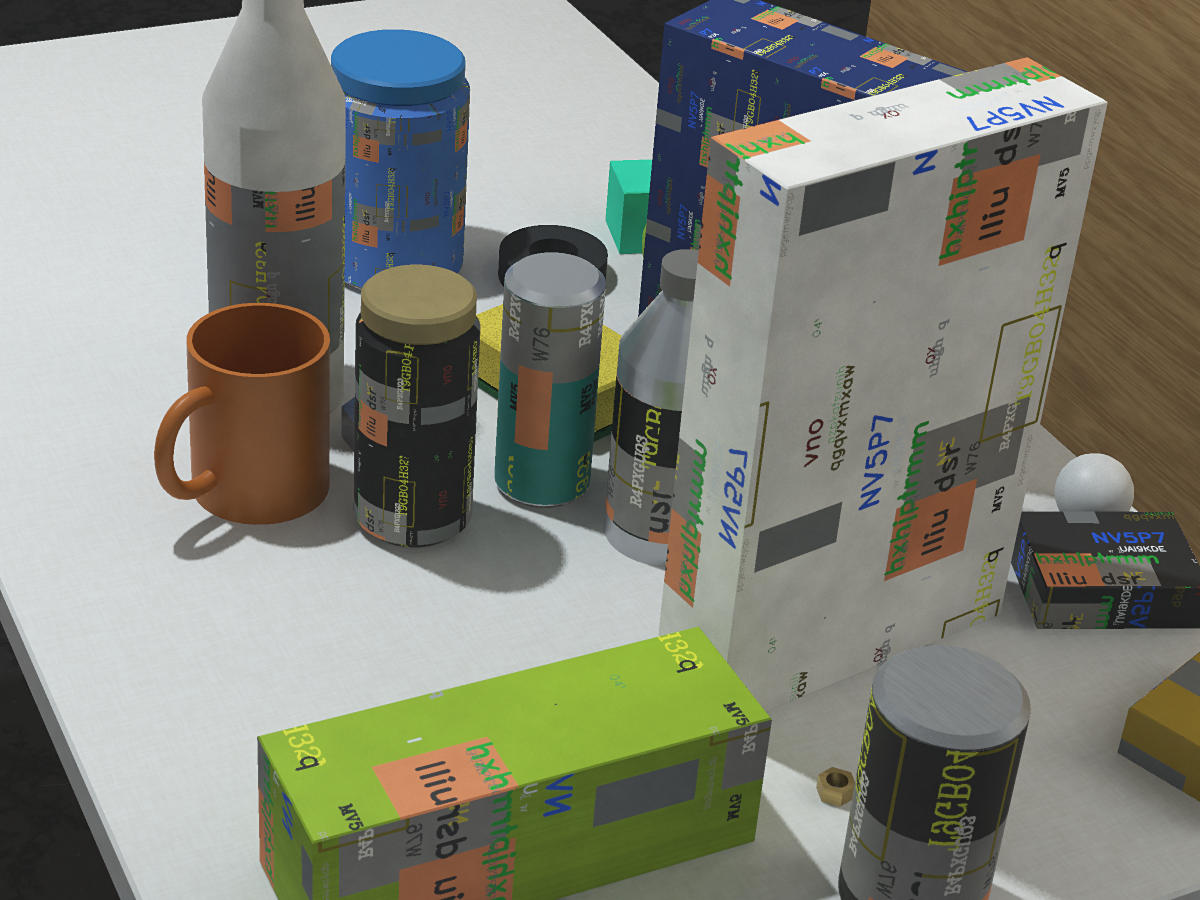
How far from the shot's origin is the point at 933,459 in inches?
43.08

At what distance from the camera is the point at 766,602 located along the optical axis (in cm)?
107.5

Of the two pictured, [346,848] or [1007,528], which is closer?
[346,848]

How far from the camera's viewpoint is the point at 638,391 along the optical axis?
45.73 inches

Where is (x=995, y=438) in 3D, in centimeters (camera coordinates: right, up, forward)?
(19.2, 0.6, 111.5)

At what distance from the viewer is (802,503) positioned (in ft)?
3.455

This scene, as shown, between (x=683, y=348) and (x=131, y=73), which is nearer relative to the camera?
(x=683, y=348)

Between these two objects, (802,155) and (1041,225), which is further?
(1041,225)

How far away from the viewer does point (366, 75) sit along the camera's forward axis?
1.351 m

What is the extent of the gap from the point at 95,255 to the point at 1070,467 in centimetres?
62.0

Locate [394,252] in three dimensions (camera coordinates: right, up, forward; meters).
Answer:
(-0.126, 0.121, 1.403)

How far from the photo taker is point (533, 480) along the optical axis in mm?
1235

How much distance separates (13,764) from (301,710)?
1.181 meters

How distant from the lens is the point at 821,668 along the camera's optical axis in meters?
1.128

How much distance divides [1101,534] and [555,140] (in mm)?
567

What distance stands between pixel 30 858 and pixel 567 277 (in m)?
1.127

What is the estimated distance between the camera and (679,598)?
1.101 m

